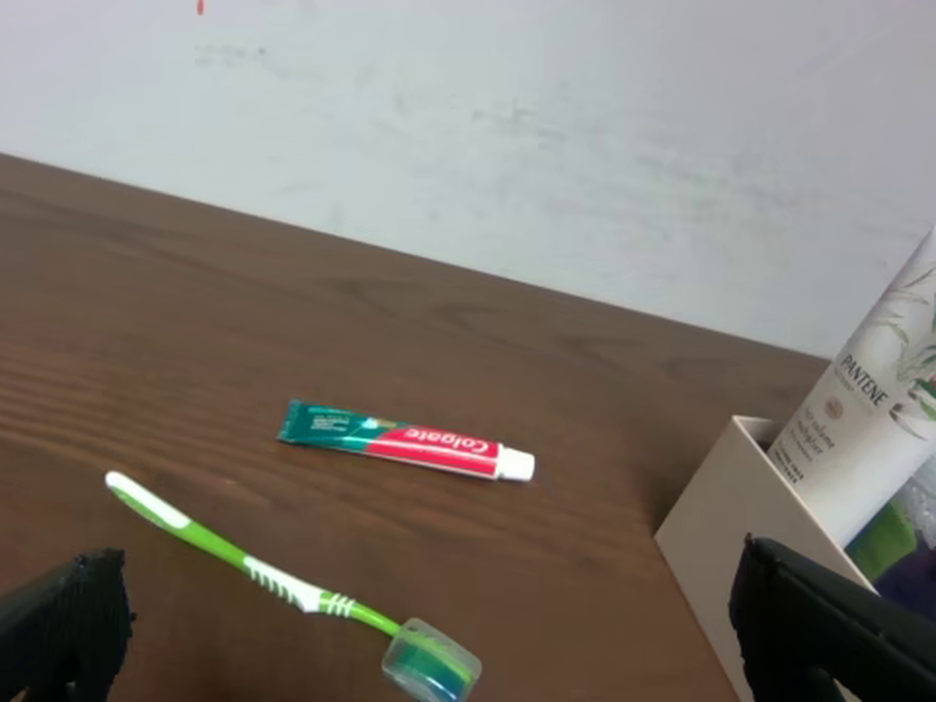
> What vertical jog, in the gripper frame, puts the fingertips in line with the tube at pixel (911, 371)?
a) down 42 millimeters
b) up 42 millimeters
a)
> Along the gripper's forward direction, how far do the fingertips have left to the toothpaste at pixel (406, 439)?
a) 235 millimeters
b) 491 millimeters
a)
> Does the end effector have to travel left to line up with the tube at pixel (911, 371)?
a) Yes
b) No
b)
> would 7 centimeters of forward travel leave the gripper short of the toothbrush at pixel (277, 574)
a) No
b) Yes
b)
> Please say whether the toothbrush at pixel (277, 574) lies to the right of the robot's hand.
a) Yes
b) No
b)
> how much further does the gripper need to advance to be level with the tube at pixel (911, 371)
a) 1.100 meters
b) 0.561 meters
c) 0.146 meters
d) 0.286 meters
c)
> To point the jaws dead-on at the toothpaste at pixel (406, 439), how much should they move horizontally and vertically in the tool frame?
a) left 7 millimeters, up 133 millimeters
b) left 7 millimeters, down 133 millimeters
b)
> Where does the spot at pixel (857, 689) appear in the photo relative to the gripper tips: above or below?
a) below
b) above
a)
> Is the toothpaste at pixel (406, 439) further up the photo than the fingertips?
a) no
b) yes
b)
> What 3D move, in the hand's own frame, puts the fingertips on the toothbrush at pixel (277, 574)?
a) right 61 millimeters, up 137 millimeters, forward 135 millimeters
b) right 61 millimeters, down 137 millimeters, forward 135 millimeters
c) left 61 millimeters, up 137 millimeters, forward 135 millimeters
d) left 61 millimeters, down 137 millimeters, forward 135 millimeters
d)
